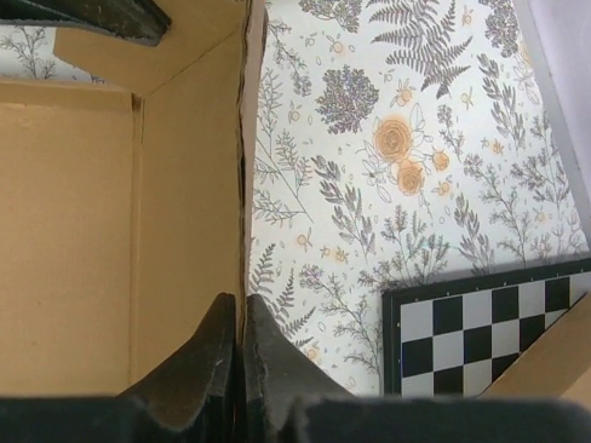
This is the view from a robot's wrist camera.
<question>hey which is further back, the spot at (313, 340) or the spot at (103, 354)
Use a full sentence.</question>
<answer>Of the pair the spot at (313, 340) and the spot at (103, 354), the one farther out is the spot at (313, 340).</answer>
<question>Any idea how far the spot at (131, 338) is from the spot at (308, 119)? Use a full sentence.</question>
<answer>Between the spot at (131, 338) and the spot at (308, 119), the distance is 23.4 centimeters.</answer>
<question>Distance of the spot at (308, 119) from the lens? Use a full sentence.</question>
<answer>In this image, the depth of the spot at (308, 119) is roughly 45.9 centimeters.</answer>
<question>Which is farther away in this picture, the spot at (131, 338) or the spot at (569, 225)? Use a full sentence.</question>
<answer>Comparing the spot at (131, 338) with the spot at (569, 225), the object at greater depth is the spot at (569, 225).</answer>
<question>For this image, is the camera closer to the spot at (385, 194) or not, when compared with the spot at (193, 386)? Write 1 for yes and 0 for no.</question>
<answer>0</answer>
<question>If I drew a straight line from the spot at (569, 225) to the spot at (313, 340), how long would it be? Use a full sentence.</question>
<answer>The real-world distance between the spot at (569, 225) and the spot at (313, 340) is approximately 32.3 centimeters.</answer>
